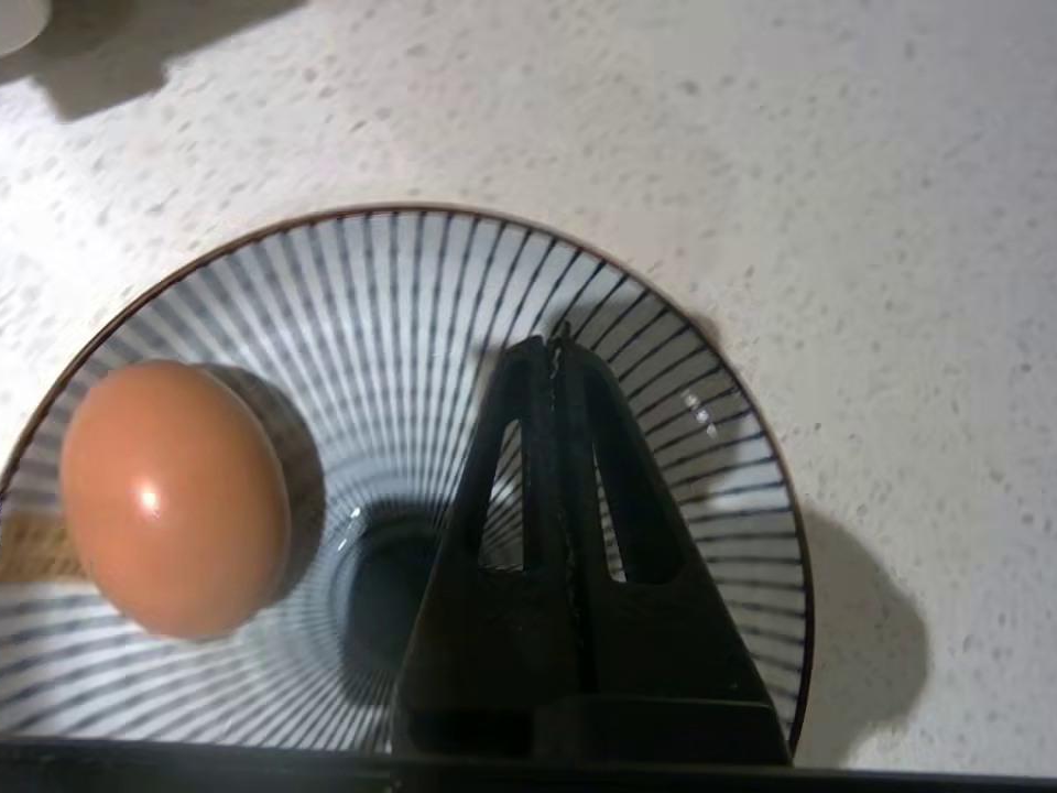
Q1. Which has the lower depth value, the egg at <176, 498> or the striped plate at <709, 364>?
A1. egg

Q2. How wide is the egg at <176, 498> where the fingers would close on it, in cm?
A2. 4.3

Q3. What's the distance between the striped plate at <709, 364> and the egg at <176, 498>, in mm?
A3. 124

